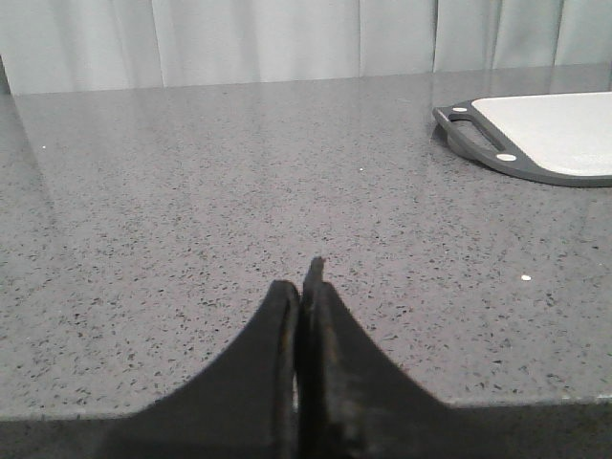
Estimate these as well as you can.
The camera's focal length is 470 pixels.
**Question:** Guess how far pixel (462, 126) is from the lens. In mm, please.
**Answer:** 491 mm

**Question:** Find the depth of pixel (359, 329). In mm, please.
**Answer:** 95 mm

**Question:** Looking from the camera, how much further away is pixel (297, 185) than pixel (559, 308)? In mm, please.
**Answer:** 151 mm

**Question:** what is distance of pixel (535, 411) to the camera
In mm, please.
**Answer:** 181 mm

